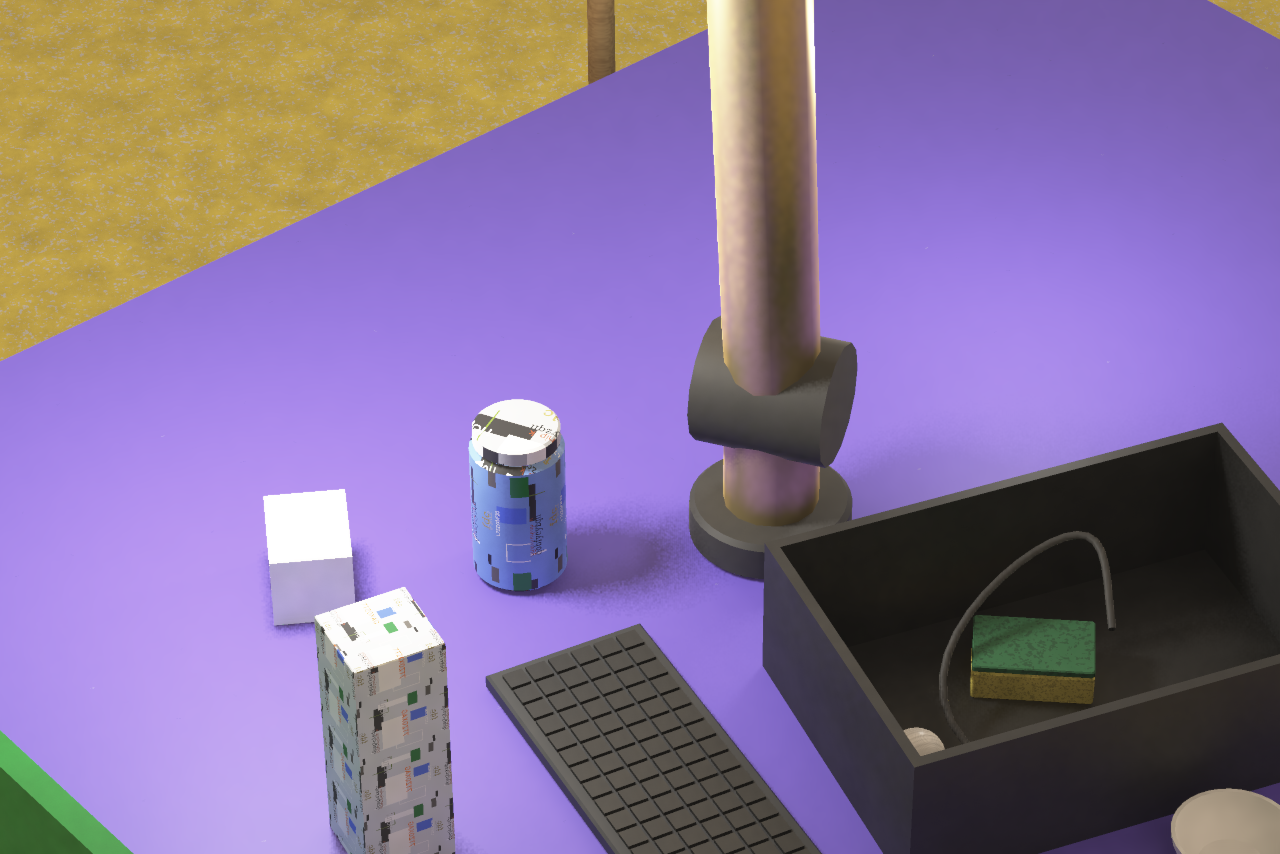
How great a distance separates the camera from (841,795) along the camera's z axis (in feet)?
9.309

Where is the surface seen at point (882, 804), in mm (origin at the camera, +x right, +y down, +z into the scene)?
(171, 267, 2766)

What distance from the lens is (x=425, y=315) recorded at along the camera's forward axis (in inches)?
129.97

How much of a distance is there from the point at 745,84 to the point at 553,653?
481mm

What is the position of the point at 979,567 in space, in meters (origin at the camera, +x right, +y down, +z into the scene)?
(0.257, 0.106, 2.965)

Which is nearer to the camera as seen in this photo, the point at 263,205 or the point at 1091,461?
the point at 1091,461

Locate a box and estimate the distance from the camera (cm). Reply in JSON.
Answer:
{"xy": [386, 727], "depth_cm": 268.7}

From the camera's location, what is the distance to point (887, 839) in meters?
2.774

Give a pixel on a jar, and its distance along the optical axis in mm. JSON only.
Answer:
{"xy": [518, 495], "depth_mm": 2952}

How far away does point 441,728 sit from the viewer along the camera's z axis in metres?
2.713

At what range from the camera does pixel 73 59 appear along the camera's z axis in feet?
16.588

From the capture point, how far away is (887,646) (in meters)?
2.961

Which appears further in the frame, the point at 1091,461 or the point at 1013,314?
the point at 1013,314

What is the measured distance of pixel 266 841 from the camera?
2.803m

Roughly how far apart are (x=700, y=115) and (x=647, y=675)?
2.559ft

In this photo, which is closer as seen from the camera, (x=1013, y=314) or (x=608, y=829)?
(x=608, y=829)

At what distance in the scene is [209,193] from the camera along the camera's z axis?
15.797ft

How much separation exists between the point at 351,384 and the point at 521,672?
405 millimetres

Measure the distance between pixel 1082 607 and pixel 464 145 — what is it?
0.809m
